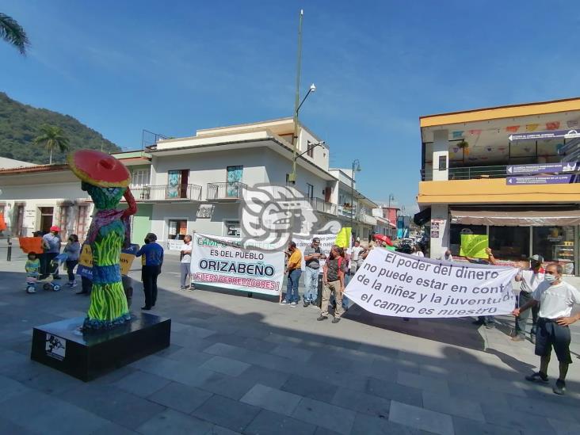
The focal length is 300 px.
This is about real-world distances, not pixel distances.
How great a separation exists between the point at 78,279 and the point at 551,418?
11584 mm

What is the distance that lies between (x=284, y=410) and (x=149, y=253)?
15.9 ft

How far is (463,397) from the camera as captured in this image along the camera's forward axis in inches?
146

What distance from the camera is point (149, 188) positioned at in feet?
76.5

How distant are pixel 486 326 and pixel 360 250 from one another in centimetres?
517

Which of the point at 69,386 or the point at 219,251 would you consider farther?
the point at 219,251

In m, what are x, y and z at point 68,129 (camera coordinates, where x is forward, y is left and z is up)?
(65.31, 47.45, 18.85)

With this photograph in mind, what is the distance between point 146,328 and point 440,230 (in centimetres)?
1396

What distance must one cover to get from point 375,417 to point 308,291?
16.5 feet

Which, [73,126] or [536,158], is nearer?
[536,158]

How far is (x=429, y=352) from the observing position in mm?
5203

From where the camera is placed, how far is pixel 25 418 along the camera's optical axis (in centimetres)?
285

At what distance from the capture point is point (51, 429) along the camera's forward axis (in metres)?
2.73

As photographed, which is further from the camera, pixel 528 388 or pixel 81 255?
pixel 81 255

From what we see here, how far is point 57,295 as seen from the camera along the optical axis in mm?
7535

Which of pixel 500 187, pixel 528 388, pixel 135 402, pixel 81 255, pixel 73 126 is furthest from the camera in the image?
pixel 73 126

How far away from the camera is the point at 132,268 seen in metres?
13.9

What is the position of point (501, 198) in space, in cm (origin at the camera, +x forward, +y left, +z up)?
(1361, -946, 85)

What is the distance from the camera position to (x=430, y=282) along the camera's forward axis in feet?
19.2

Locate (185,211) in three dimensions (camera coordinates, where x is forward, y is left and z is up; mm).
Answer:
(22219, 7653, 462)

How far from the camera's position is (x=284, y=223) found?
2125cm

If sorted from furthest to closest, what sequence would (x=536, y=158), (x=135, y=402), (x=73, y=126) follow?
1. (x=73, y=126)
2. (x=536, y=158)
3. (x=135, y=402)

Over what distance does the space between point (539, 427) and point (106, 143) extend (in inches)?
3136
